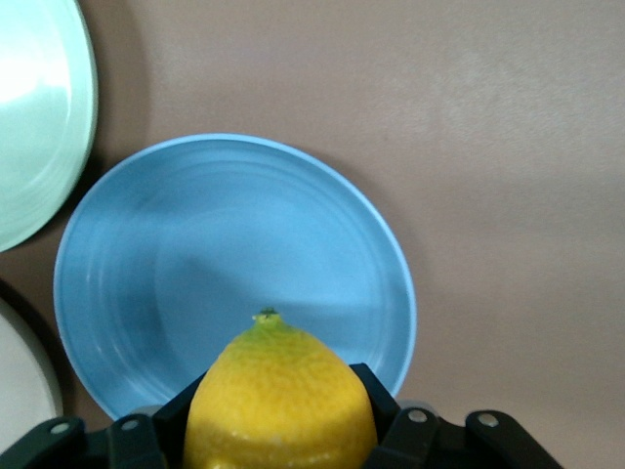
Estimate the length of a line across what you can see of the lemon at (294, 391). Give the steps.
True size ≈ 5.2 cm
Opposite edges: (196, 391), (366, 391)
Size in the image = 366 - 196 = 170 px
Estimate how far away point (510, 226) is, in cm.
20.5
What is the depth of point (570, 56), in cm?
18.4
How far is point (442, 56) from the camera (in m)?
0.188
